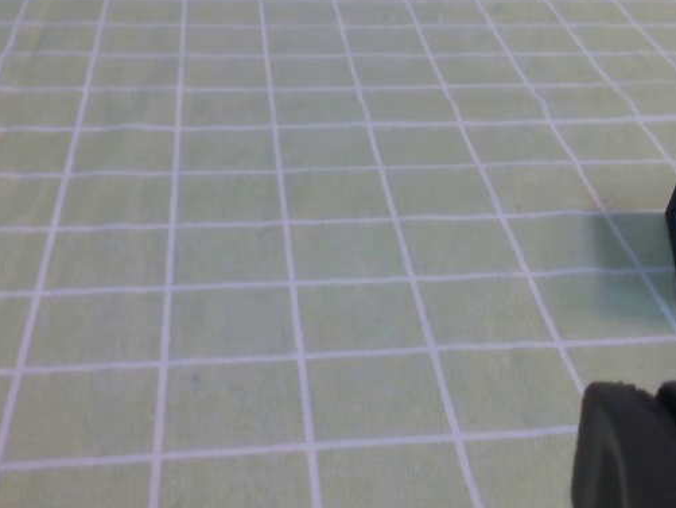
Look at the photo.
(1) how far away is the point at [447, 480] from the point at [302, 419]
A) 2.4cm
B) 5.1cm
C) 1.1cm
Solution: B
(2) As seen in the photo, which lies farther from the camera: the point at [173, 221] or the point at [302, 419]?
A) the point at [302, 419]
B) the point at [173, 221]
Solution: B
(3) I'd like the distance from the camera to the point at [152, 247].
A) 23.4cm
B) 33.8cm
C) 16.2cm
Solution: B
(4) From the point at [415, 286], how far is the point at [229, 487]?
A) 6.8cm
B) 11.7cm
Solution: B
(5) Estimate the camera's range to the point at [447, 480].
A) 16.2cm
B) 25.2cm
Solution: B
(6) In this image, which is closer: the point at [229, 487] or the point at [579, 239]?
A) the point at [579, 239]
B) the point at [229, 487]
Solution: B
